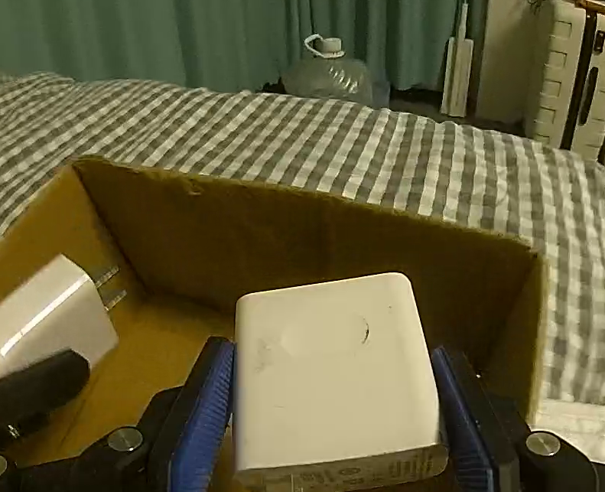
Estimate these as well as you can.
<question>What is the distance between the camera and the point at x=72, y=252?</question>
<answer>Around 22.3 centimetres.</answer>
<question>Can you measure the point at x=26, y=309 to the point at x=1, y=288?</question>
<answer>6.9 centimetres or so.</answer>
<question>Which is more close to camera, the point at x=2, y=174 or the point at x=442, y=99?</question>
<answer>The point at x=2, y=174 is closest.</answer>
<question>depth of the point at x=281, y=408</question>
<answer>Depth: 10.3 centimetres.</answer>
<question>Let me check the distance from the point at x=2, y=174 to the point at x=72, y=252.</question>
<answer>Close to 24.0 centimetres.</answer>
